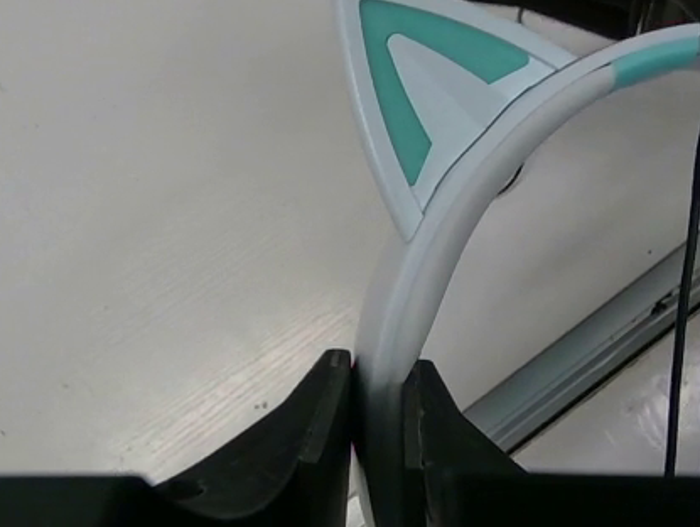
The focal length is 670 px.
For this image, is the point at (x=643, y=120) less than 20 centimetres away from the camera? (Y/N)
N
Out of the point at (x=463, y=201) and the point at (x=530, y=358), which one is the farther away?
Of the point at (x=463, y=201) and the point at (x=530, y=358), the more remote from the camera is the point at (x=530, y=358).
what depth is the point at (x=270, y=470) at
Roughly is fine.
From the viewpoint of this photo, the point at (x=270, y=470) is 8 centimetres away.
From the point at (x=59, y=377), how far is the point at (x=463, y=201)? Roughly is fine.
The straight-line distance between the point at (x=59, y=377) and the point at (x=463, y=201) is 41 centimetres.
